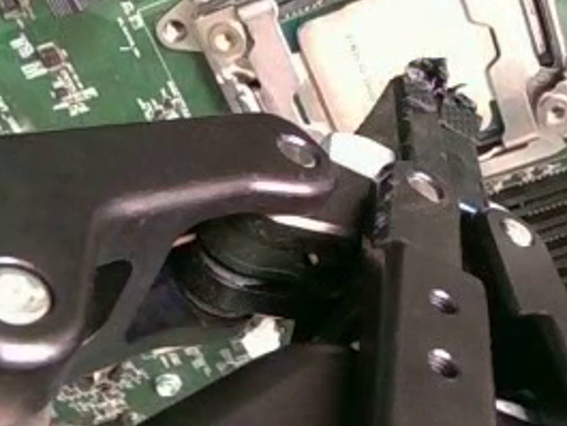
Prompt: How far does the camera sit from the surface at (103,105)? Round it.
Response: It's roughly 22 centimetres from the lens.

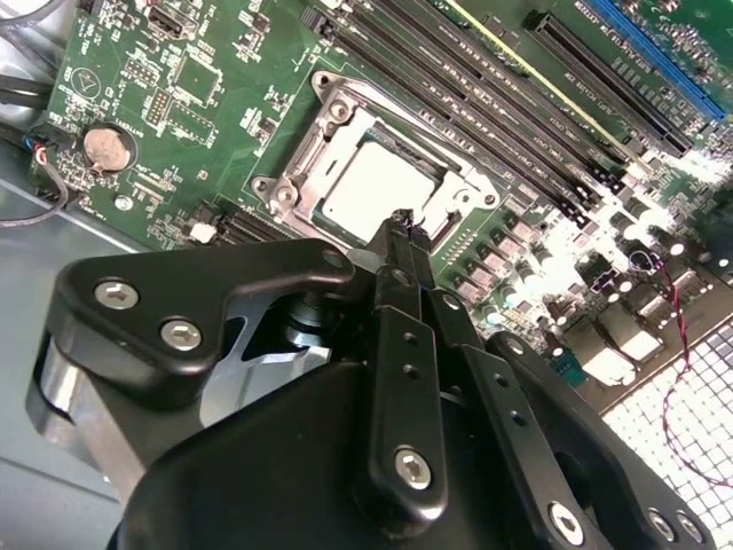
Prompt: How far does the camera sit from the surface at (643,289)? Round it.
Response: It's roughly 24 centimetres from the lens.

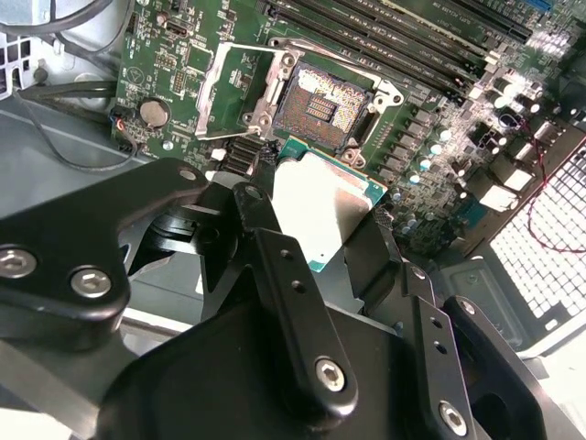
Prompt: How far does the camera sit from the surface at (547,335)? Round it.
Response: It's roughly 22 centimetres from the lens.

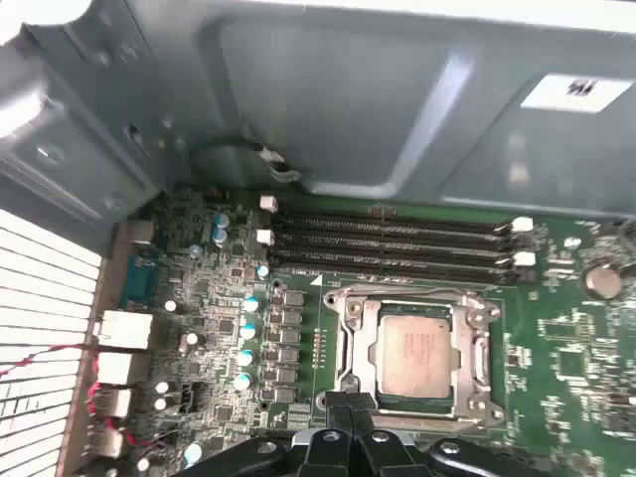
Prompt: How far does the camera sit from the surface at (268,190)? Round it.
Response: It's roughly 24 centimetres from the lens.

